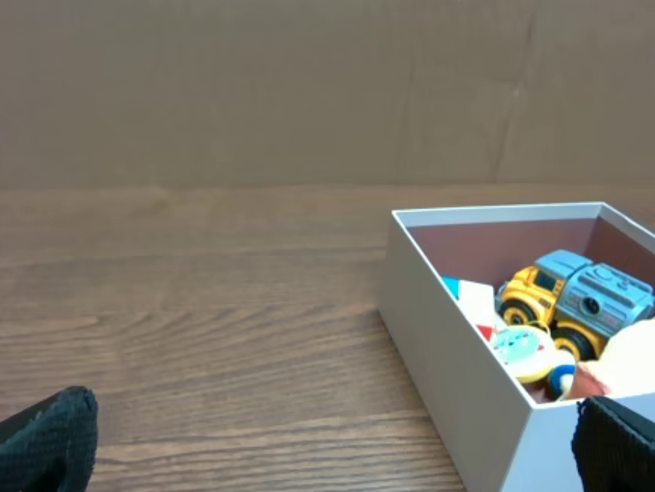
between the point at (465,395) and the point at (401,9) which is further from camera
The more distant is the point at (401,9).
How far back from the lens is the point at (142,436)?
The point at (142,436) sits about 0.289 m away.
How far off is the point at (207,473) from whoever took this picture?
The camera is 0.271 m from the point at (207,473).
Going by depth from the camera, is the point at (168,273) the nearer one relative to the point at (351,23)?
yes
